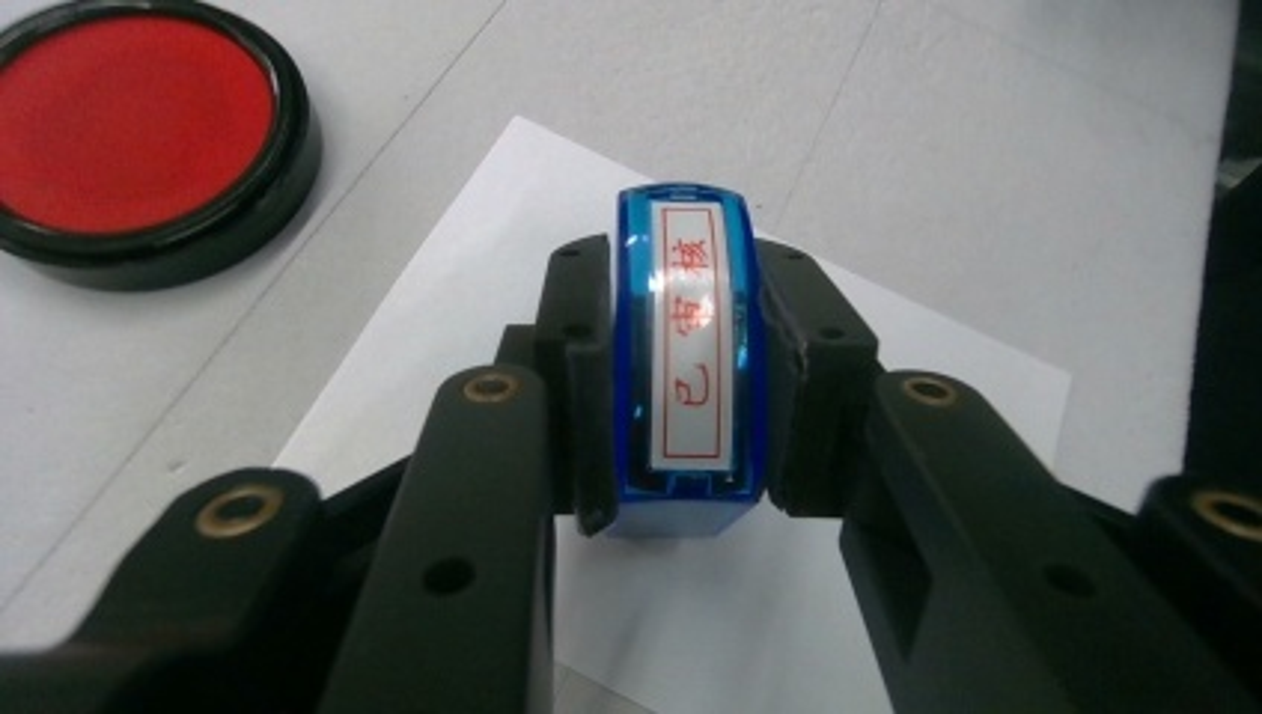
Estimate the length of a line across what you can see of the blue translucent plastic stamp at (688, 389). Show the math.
Physical size ≈ 5.3 cm
Endpoints: (686, 535), (692, 187)
Size in the image = √((692 − 686)² + (535 − 187)²) = 348 px
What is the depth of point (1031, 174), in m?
0.175
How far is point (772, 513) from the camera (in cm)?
13.3
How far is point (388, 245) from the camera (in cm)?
14.3
